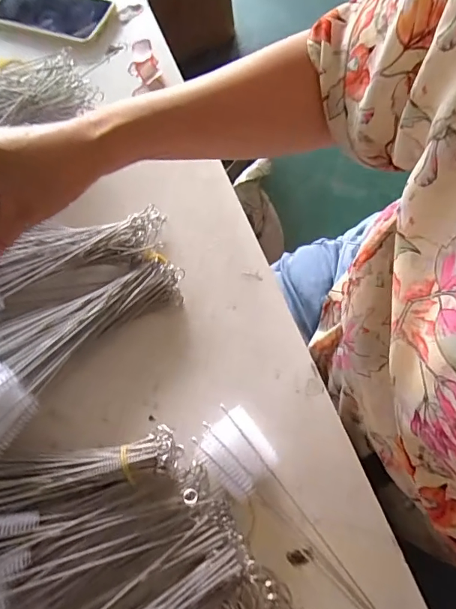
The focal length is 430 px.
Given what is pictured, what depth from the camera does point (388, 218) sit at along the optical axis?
365mm

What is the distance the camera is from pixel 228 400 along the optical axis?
0.359 meters

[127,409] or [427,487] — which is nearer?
[427,487]

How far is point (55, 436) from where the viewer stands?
1.175 feet

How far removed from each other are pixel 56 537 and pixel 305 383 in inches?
8.34

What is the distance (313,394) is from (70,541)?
20.5 centimetres

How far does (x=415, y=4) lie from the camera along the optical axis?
191mm

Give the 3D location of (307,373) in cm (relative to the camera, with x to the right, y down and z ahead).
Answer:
(6.5, 5.5, 36.4)

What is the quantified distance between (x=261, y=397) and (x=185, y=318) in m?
0.094

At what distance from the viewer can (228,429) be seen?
0.341 m

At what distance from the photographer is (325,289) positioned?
0.434 meters

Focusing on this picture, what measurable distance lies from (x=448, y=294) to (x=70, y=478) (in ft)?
0.913

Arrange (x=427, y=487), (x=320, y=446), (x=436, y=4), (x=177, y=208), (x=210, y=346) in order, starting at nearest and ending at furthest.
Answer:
(x=436, y=4), (x=427, y=487), (x=320, y=446), (x=210, y=346), (x=177, y=208)

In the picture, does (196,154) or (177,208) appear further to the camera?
(177,208)

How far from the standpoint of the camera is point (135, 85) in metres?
0.467

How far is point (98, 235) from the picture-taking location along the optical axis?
1.245ft

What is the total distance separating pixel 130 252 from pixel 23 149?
0.471 ft

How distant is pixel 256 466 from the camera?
1.090 ft

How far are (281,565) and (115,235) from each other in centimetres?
28.8

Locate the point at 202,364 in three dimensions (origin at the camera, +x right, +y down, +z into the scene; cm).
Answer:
(-2.2, 5.0, 37.1)

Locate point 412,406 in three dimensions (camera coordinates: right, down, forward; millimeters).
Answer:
(95, 51, 232)

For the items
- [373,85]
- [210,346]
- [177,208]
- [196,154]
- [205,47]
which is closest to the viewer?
[373,85]
